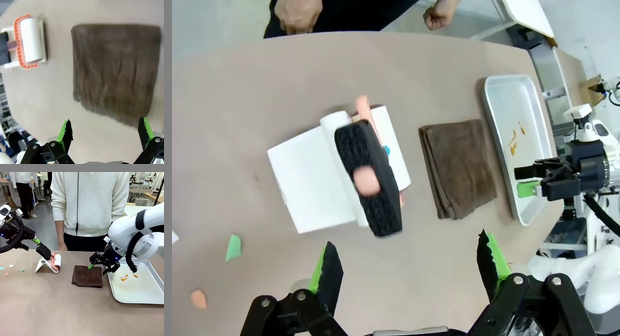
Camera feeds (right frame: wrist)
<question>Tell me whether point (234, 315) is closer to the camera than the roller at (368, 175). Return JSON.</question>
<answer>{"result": false}</answer>
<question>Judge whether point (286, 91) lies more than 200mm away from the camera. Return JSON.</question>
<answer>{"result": true}</answer>
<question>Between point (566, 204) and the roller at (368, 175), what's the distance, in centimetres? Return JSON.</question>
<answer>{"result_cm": 213.3}</answer>
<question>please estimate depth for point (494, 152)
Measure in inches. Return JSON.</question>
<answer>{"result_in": 21.2}</answer>
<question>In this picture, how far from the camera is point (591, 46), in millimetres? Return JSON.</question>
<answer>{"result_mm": 2417}</answer>
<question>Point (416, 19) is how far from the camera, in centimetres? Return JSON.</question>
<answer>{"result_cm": 163.4}</answer>
